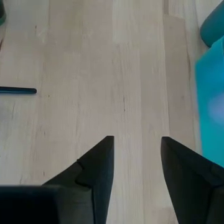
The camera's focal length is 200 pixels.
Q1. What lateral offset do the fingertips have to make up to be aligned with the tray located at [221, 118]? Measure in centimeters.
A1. About 13.3 cm right.

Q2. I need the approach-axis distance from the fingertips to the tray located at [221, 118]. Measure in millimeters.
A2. 169 mm or so.

